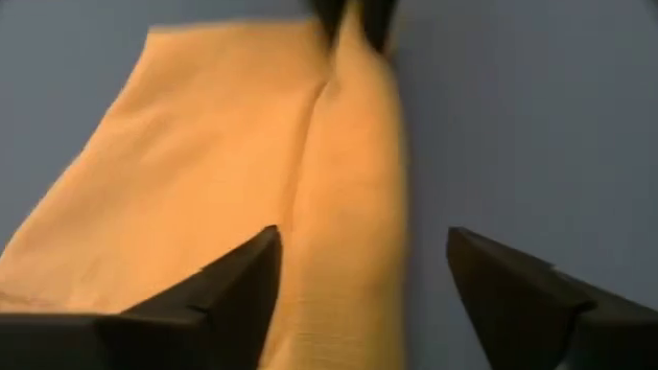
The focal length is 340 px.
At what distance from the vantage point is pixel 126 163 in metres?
0.218

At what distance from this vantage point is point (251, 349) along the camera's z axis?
79 mm

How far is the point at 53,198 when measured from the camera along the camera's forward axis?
8.34 inches

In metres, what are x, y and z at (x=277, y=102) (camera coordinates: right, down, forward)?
(-0.034, -0.053, 0.222)

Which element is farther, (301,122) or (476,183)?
(301,122)

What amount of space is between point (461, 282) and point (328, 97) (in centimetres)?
14.7

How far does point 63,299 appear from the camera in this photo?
0.588 feet

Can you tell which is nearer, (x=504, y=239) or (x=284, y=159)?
(x=504, y=239)

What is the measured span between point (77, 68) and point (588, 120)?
0.396m

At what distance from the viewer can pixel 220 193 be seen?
0.193 metres

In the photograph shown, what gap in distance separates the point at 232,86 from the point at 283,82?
3.8 cm

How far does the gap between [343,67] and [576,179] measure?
0.144 metres

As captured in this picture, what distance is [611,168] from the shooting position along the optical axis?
0.493 feet

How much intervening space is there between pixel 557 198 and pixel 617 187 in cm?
2.5

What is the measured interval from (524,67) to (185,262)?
217 mm

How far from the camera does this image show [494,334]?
0.263ft

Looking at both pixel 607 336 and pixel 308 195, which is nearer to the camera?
pixel 607 336

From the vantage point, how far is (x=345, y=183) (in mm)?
174

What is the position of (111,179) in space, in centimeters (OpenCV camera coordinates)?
(-13.7, -0.4, 21.4)

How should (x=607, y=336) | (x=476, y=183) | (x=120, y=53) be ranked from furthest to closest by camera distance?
(x=120, y=53) > (x=476, y=183) > (x=607, y=336)

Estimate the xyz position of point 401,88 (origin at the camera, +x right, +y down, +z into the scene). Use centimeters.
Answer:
(4.4, -5.9, 20.7)

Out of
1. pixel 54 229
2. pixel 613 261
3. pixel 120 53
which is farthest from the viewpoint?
pixel 120 53

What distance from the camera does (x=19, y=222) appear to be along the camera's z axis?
221 millimetres
